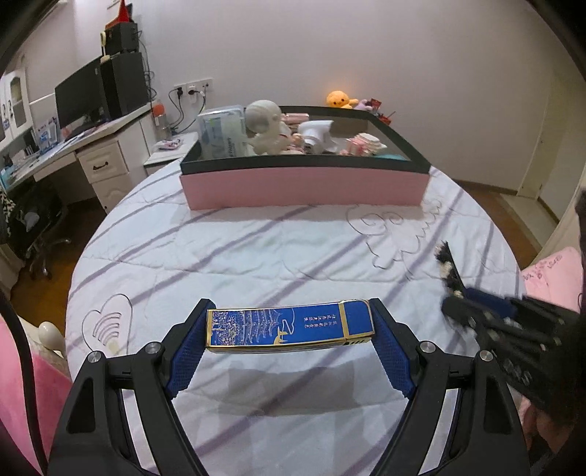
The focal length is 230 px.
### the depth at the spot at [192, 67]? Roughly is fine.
93 cm

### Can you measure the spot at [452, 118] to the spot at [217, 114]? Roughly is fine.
185 cm

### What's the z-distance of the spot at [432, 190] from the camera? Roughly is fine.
26 cm

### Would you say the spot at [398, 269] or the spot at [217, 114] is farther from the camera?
The spot at [217, 114]

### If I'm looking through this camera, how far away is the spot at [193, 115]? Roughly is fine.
113 cm

